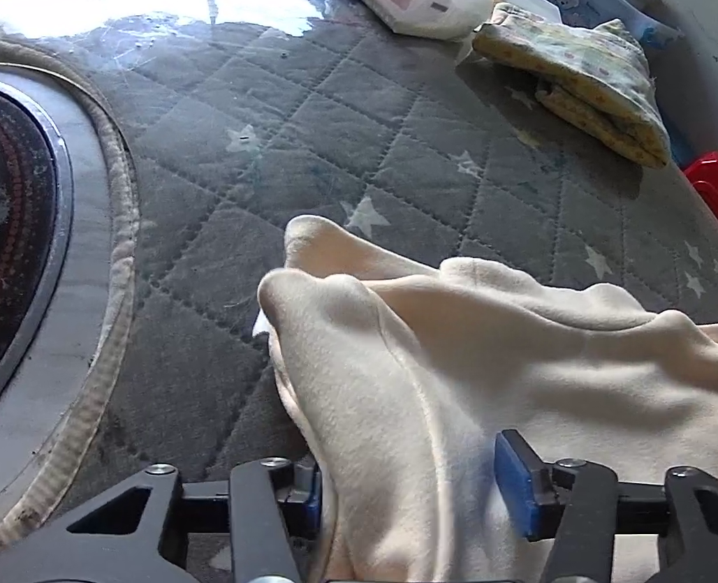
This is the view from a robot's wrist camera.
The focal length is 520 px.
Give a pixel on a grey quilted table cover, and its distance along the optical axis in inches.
(x=309, y=153), 10 inches
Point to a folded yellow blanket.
(x=588, y=83)
